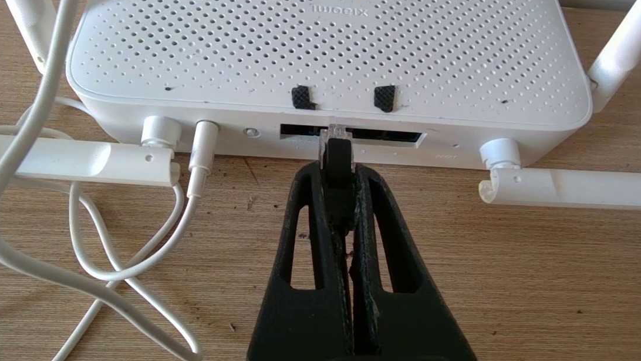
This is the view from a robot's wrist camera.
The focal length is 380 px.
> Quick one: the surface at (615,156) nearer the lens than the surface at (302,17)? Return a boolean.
false
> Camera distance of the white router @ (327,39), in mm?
approx. 145 millimetres
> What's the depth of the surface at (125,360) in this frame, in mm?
approx. 122 millimetres
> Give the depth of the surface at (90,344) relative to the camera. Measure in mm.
approx. 123 millimetres
